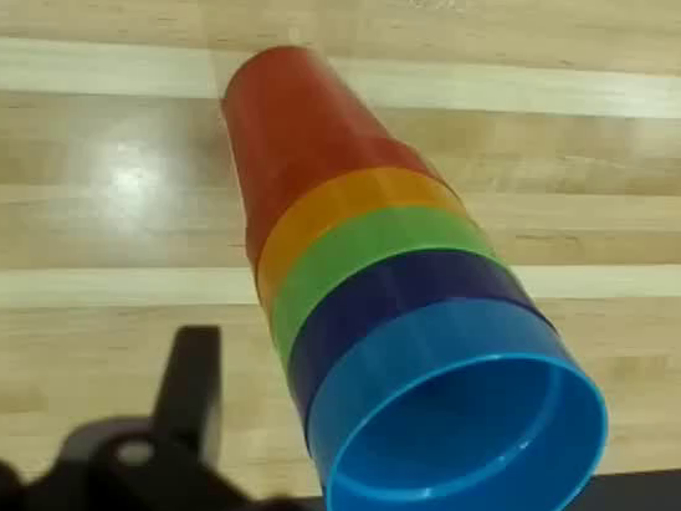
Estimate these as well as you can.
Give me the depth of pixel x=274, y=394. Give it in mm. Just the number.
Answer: 590
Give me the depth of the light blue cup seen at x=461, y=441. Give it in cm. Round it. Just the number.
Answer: 33
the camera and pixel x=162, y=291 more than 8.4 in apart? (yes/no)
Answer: yes
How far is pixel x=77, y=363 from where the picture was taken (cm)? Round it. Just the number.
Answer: 53
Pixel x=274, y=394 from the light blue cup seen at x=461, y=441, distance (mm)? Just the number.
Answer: 277
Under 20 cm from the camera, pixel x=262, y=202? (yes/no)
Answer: no
